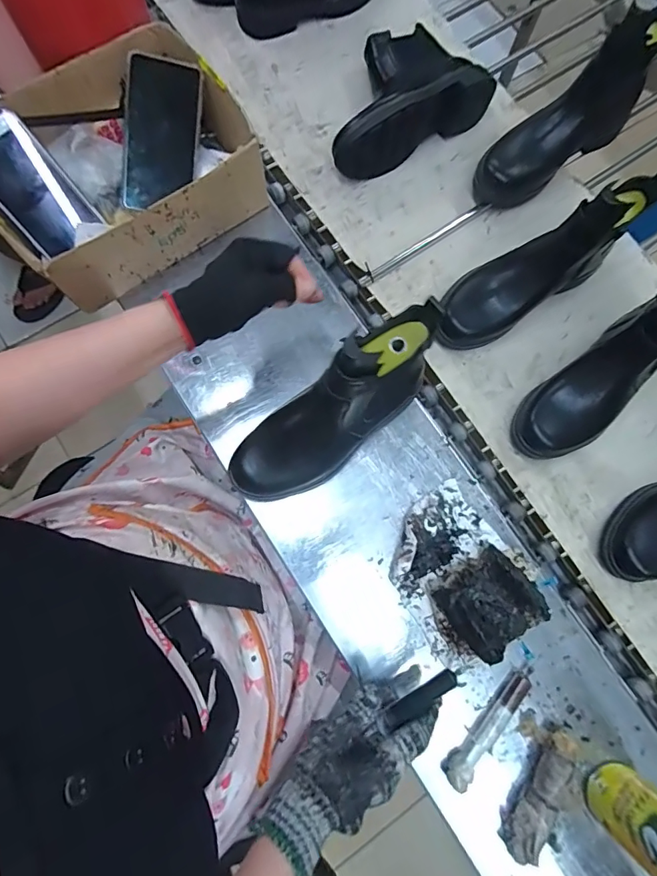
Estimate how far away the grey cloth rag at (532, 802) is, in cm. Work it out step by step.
Opposite edges: (566, 733), (512, 856)
True span ≈ 13.1 cm
Apparent span = √((566 − 512)² + (856 − 733)²) = 134 px
Focal length ≈ 460 px
Distance from the camera = focal length × true span ÷ apparent span = 460 × 13.1 ÷ 134 = 45.0 cm
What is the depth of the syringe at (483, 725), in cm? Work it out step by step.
Opposite edges: (525, 668), (449, 782)
True span ≈ 13.8 cm
Apparent span = √((525 − 449)² + (782 − 668)²) = 137 px
Distance from the camera = focal length × true span ÷ apparent span = 460 × 13.8 ÷ 137 = 46.3 cm
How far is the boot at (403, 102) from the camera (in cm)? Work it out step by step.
Opposite edges: (337, 169), (494, 79)
True span ≈ 23.9 cm
Apparent span = √((494 − 337)² + (169 − 79)²) = 181 px
Distance from the camera = focal length × true span ÷ apparent span = 460 × 23.9 ÷ 181 = 60.7 cm
